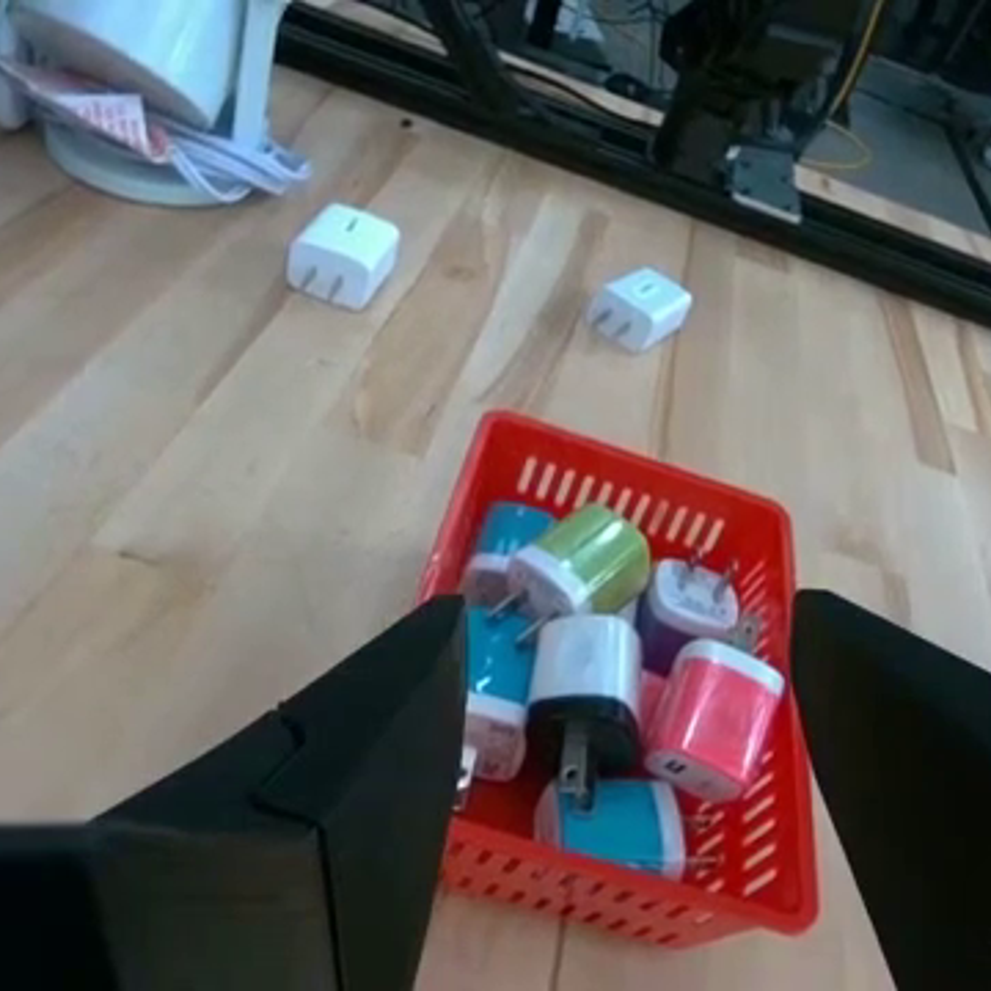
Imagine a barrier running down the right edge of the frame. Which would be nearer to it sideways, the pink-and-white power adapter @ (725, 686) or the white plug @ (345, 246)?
The pink-and-white power adapter
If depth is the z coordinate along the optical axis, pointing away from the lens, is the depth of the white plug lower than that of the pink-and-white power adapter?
No
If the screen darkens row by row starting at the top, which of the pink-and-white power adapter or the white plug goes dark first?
The white plug
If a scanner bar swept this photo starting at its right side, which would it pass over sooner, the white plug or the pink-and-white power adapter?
The pink-and-white power adapter
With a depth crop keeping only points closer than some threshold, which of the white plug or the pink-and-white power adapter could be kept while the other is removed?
The pink-and-white power adapter
